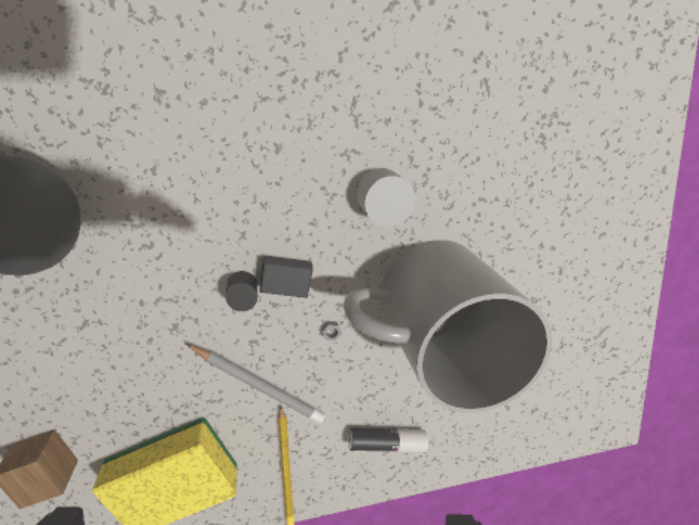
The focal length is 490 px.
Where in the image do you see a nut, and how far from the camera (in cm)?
[330, 335], 36.1 cm

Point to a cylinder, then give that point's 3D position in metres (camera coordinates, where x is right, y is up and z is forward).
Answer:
[385, 197], at (0.022, 0.040, 0.306)

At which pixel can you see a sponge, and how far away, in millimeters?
(167, 478), 344 millimeters

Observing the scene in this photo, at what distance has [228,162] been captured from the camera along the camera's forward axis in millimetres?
306

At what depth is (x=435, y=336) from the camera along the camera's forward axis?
0.375 metres

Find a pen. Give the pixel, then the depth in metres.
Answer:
[258,382], 0.359 metres

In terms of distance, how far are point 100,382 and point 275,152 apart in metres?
0.214

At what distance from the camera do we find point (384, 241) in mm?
345

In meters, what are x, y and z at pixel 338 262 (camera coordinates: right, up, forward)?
(-0.008, -0.001, 0.344)

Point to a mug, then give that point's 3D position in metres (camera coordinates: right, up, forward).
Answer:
(469, 342), at (0.086, -0.059, 0.355)

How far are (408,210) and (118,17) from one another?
19.7 cm

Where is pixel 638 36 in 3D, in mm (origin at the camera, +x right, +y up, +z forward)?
(179, 139, 326)

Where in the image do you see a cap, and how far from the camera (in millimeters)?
(241, 290), 315 millimeters

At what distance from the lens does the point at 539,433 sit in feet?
1.438

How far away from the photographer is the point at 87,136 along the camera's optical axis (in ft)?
0.938

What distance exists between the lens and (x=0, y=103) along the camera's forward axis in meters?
0.272

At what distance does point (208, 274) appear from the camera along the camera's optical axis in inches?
12.99

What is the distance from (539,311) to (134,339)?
10.57 inches

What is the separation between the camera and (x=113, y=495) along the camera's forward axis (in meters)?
0.341
